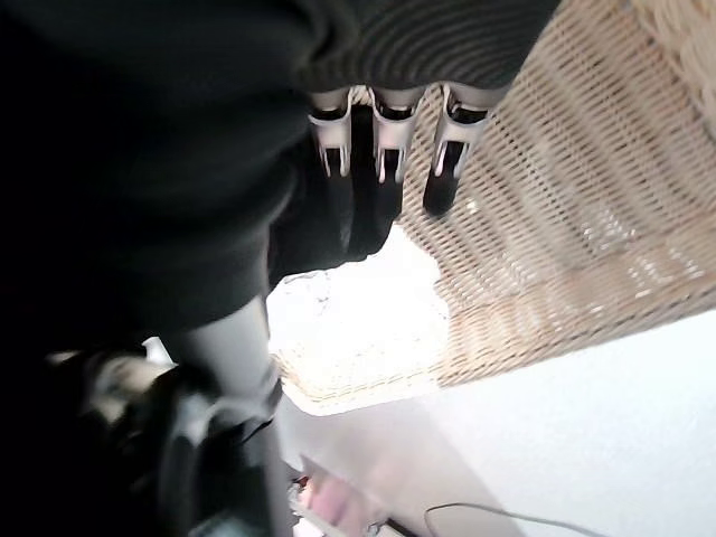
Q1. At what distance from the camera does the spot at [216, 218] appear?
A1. 8.5cm

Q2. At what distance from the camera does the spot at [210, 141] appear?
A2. 7.3cm

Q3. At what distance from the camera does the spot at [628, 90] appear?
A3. 24.0cm

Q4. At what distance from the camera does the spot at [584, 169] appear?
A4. 26.7cm

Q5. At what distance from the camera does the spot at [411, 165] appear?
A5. 30.9cm

